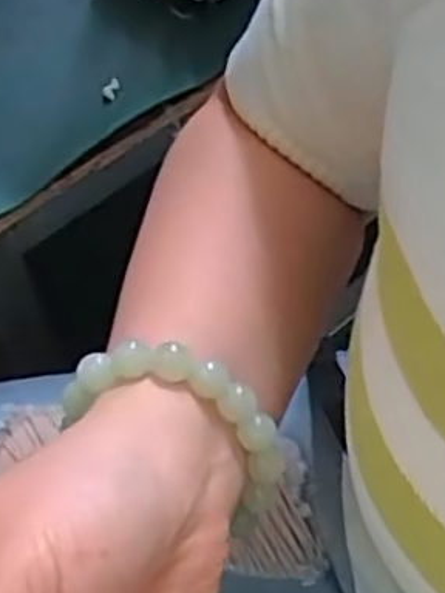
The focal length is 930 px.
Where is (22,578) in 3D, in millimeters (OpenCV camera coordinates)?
(-43, 62, 208)

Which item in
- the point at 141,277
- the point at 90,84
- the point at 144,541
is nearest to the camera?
the point at 144,541

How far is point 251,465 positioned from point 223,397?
0.084 feet

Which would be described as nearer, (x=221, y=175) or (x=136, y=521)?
(x=136, y=521)

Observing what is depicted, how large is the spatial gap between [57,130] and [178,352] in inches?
10.80

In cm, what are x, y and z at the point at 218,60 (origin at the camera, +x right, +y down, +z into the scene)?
(-0.2, -13.6, 53.3)

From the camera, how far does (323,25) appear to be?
28.9 cm

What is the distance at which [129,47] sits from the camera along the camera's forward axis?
0.544 metres

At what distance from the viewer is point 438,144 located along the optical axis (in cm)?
23.9

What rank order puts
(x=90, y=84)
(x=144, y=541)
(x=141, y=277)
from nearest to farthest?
(x=144, y=541)
(x=141, y=277)
(x=90, y=84)

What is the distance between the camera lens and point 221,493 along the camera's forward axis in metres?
0.262

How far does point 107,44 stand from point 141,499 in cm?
37.0

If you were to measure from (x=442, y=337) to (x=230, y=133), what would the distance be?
16.8cm

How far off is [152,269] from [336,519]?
23.3 centimetres

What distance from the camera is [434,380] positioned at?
24.3cm

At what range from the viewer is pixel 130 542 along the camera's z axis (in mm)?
226

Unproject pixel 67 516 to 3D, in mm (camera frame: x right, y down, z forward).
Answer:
(-36, 52, 222)

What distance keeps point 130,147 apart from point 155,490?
0.319 metres

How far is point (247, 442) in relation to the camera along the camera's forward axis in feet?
0.922

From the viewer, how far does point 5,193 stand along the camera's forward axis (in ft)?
1.609

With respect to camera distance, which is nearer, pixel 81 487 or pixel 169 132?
pixel 81 487

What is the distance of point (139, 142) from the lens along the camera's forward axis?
53.1cm

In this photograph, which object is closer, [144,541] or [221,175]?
[144,541]
